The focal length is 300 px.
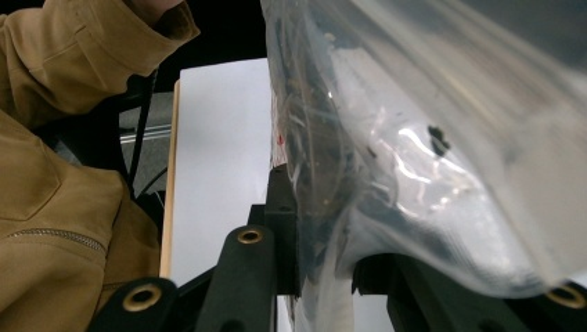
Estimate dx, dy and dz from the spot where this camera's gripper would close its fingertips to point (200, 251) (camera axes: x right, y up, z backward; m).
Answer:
(-0.104, -0.080, -0.194)

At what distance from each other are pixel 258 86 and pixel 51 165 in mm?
293

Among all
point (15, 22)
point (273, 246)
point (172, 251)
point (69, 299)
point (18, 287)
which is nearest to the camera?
point (273, 246)

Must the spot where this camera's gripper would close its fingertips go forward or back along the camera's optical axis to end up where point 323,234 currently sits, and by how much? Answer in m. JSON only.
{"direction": "back", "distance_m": 0.040}

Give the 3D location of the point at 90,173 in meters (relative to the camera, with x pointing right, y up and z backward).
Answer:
(-0.237, -0.009, -0.351)

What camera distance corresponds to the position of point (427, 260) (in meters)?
0.065

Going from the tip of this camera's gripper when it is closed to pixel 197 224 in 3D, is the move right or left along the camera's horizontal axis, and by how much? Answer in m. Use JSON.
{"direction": "left", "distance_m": 0.113}

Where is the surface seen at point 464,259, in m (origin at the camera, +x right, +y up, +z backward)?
(0.036, -0.020, -0.063)

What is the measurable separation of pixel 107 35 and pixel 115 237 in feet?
0.705

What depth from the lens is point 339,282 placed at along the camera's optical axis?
73 millimetres

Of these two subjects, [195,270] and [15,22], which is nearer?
[195,270]

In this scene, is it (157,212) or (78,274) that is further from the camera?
(157,212)

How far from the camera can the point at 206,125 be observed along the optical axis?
1.415 ft

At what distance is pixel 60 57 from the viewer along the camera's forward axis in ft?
1.125

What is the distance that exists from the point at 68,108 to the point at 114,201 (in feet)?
0.561

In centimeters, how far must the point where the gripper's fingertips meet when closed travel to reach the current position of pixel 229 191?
25.6

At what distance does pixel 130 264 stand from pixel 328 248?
0.329 meters

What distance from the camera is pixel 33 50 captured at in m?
0.347

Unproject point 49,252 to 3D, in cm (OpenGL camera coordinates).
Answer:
(-19.7, -7.0, -24.1)

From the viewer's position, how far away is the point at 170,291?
5.8 cm

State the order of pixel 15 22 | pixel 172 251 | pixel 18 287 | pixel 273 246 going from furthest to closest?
pixel 15 22 > pixel 172 251 > pixel 18 287 > pixel 273 246

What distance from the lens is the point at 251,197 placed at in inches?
13.65

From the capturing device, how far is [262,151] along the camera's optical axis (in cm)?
39.3

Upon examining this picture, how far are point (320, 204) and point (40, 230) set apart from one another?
11.09 inches

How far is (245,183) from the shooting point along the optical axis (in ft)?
1.181

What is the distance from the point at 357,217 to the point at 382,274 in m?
0.016

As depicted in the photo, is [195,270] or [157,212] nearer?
[195,270]
